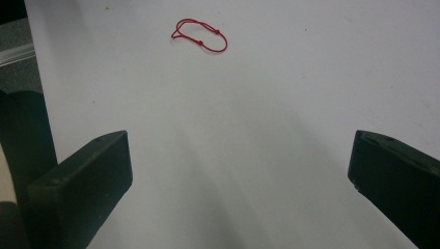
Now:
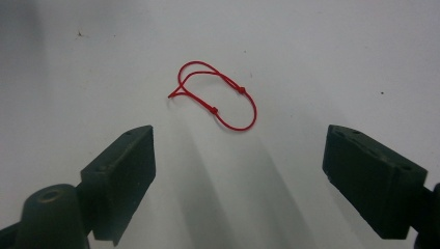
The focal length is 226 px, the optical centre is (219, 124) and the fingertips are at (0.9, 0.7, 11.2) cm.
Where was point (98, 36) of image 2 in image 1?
[119, 8]
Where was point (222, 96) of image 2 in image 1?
[205, 36]
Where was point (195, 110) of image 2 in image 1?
[188, 44]
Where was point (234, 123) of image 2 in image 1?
[213, 47]
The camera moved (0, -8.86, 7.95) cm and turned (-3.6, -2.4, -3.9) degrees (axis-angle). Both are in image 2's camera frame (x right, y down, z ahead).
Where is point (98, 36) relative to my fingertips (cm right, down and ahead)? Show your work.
In image 1: (119, 8)
Lens distortion: small
Without the rotation = (119, 8) rotated by (3.6, 2.4, 3.9) degrees = (135, -15)
Disparity in y = -15 − 36 = -51 px
Pixels from centre = -15 − 124 = -139 px
Depth = (focal length × move down − pixels from centre × move ahead) / disparity = (226 × (-8.86) − (-139) × 7.95) / (-51) = (-2002.36 − (-1105.05)) / (-51) = -897.31 / (-51) = 17.6 cm
Right of the camera = (x − centre x) × depth / focal length = (98 − 219) × 17.6 / 226 = -9.4 cm
Down from the camera = (y − centre y) × depth / focal length = (36 − 124) × 17.6 / 226 = -6.9 cm
Offset = (right, down, depth) − fingertips = (-9.4, -6.9, 17.6) − (0.9, 0.7, 11.2) = (-10.3, -7.6, 6.4) cm
Between the fingers? no
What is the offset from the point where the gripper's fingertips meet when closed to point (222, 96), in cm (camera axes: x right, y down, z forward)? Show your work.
In image 1: (205, 36)
Lens distortion: small
Without the rotation = (205, 36) rotated by (3.6, 2.4, 3.9) degrees = (221, 19)
Disparity in y = 19 − 96 = -77 px
Pixels from centre = 19 − 124 = -105 px
Depth = (focal length × move down − pixels from centre × move ahead) / disparity = (226 × (-8.86) − (-105) × 7.95) / (-77) = (-2002.36 − (-834.75)) / (-77) = -1167.61 / (-77) = 15.2 cm
Right of the camera = (x − centre x) × depth / focal length = (222 − 219) × 15.2 / 226 = 0.2 cm
Down from the camera = (y − centre y) × depth / focal length = (96 − 124) × 15.2 / 226 = -1.9 cm
Offset = (right, down, depth) − fingertips = (0.2, -1.9, 15.2) − (0.9, 0.7, 11.2) = (-0.7, -2.6, 4.0) cm
Between the fingers? no
